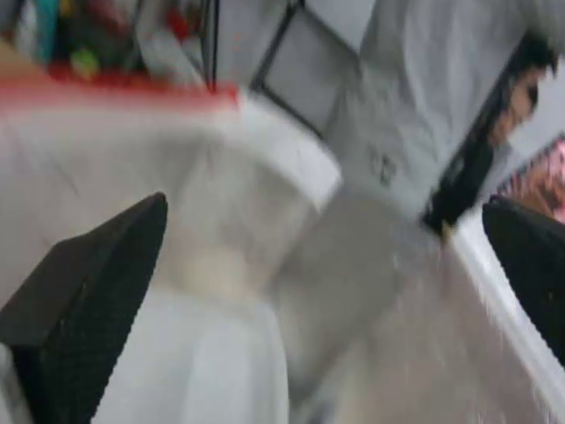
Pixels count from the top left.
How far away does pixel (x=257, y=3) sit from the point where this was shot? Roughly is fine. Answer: roughly 108 inches
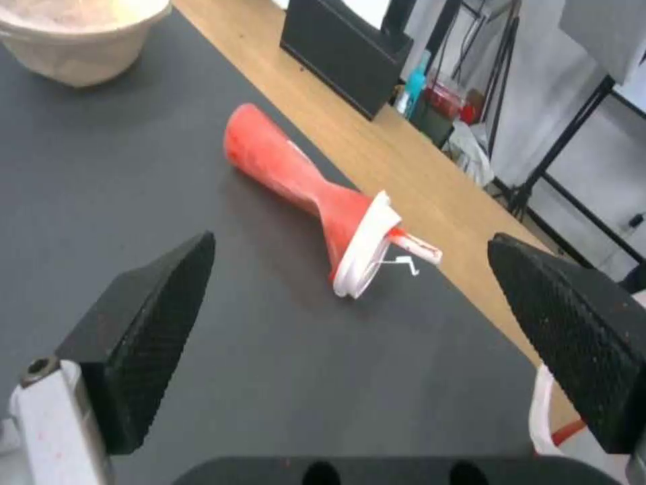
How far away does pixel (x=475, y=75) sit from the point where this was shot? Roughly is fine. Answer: roughly 102 inches
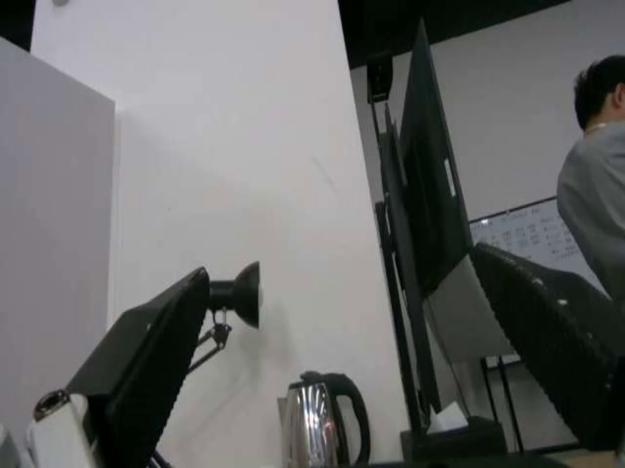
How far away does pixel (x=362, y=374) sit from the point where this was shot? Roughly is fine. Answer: roughly 33 inches
